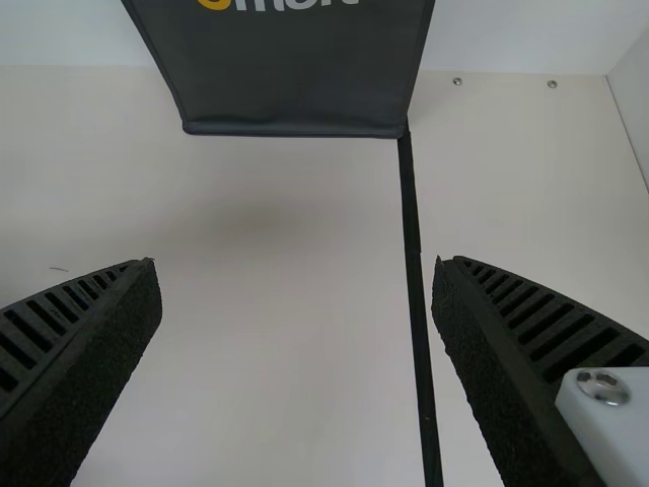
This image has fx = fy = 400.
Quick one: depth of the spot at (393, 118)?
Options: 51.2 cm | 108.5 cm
51.2 cm
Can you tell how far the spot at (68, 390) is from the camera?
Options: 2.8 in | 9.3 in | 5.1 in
2.8 in
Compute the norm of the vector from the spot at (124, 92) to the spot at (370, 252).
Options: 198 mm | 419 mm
419 mm
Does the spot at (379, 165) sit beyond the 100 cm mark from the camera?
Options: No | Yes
No
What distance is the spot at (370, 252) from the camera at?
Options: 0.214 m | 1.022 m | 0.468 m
0.468 m
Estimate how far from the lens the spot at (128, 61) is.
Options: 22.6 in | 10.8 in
22.6 in
